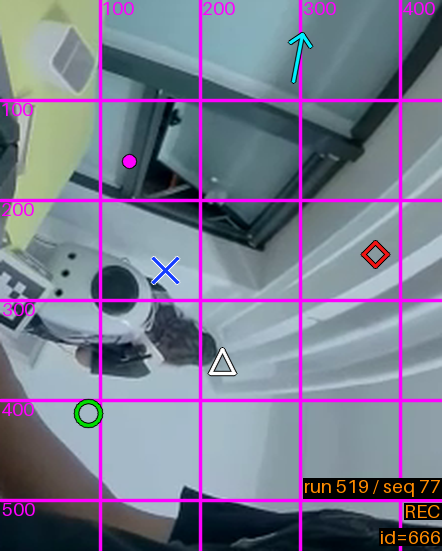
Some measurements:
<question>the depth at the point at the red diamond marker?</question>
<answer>The depth is 1.31 metres.</answer>
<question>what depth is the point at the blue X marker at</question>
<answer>About 1.85 metres.</answer>
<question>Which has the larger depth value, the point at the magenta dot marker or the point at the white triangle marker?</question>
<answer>The more distant is the point at the white triangle marker.</answer>
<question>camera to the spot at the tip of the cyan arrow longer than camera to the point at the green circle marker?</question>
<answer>No.</answer>
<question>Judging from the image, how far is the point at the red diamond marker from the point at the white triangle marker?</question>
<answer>About 1.62 metres apart.</answer>
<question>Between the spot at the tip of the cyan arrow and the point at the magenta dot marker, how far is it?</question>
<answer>The distance is about 1.10 metres.</answer>
